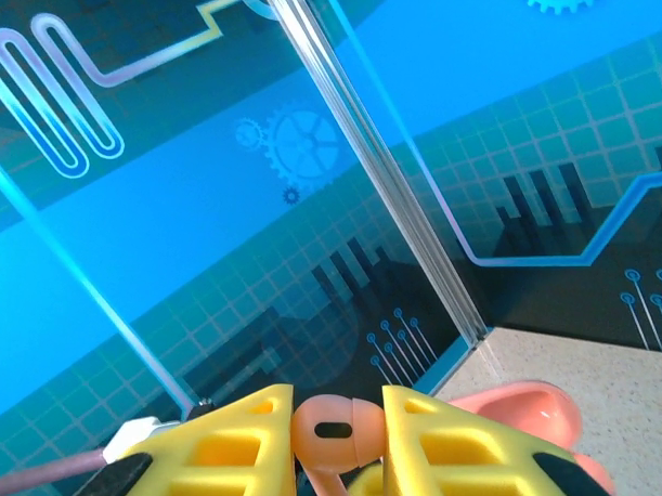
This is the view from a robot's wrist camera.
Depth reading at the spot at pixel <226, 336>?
Its depth is about 66.3 centimetres.

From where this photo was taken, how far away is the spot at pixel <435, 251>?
82.3 centimetres from the camera.

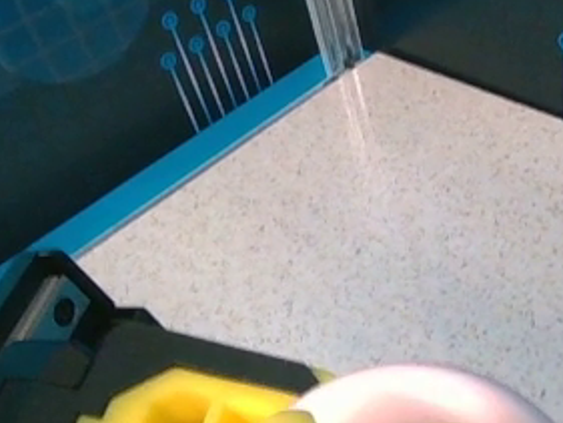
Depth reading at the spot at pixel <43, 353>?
Its depth is about 14.7 centimetres.

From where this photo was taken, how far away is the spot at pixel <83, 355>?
14.2 centimetres from the camera.

